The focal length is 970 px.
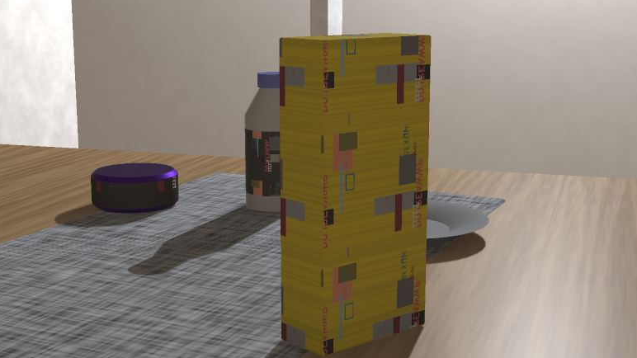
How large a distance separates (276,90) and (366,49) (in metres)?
0.378

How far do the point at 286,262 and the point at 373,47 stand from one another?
0.450ft

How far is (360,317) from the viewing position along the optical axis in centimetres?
58.0

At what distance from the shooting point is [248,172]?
0.937 metres

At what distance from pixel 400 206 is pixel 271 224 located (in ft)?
1.007

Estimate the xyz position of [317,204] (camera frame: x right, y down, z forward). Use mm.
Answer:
(-1, 14, 551)

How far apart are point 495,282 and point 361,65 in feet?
0.778

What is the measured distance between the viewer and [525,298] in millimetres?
675

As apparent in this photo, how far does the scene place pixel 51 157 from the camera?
4.041 ft

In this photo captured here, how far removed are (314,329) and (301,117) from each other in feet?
0.408

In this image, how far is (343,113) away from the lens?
21.52 inches

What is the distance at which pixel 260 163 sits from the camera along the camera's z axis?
92.5 cm

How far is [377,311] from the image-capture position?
1.933ft

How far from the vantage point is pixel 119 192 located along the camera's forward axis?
0.917 meters

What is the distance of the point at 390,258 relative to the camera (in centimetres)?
59.0

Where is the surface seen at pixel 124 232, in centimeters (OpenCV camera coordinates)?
(-17.1, 4.7, 85.3)

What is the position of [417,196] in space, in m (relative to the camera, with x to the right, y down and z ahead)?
(0.061, 0.011, 0.597)

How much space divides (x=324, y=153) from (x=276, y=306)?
0.155 m
